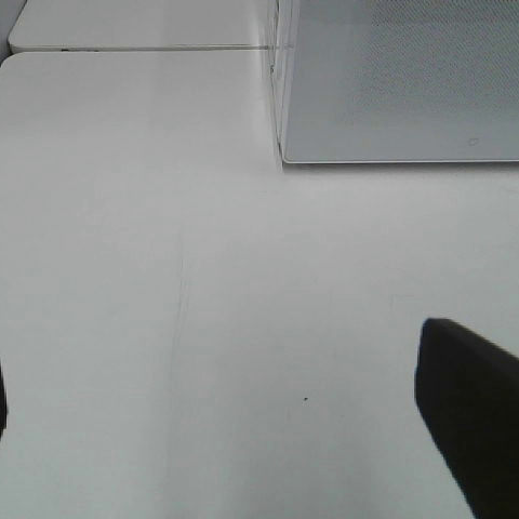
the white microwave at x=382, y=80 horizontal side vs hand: Right
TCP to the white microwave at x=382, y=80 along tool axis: 0.378 metres
